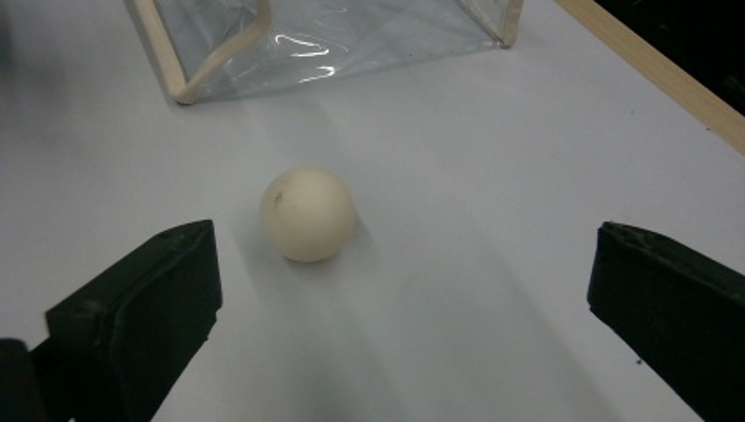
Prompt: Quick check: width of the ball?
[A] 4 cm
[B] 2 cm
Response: [A]

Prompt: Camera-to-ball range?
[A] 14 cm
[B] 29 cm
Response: [A]

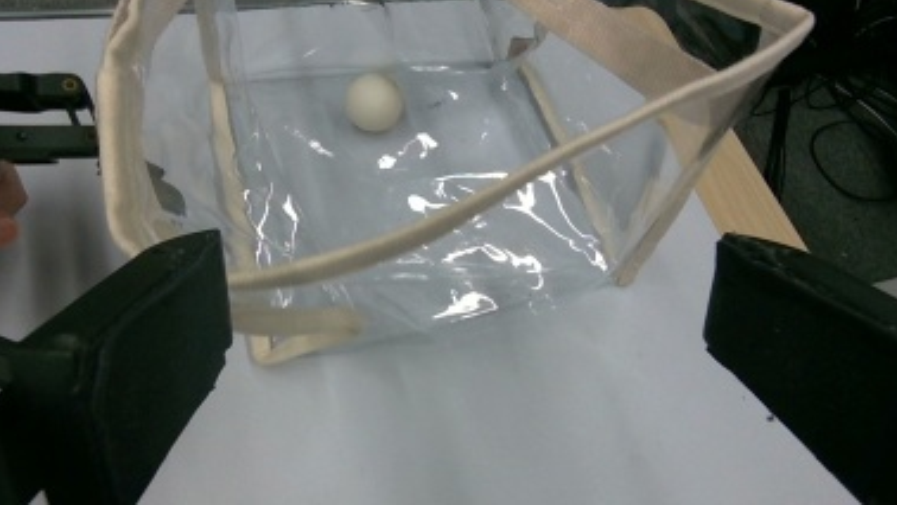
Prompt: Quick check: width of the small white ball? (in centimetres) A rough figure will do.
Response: 4 cm.

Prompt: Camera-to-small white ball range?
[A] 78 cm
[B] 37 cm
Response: [B]

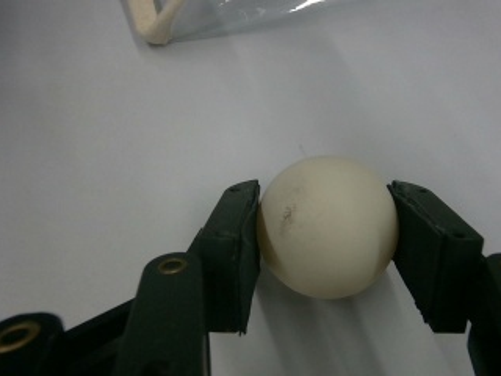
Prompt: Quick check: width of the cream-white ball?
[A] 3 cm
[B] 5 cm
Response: [A]

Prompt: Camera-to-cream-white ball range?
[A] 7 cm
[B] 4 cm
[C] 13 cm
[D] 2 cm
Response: [A]

